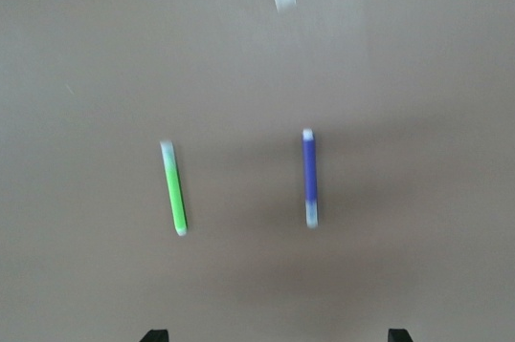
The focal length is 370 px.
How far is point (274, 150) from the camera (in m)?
0.499
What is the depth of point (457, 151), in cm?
48.9
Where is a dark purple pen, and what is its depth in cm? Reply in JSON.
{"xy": [309, 177], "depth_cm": 50.6}
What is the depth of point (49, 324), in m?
0.618
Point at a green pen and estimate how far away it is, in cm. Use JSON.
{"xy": [173, 187], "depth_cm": 51.9}
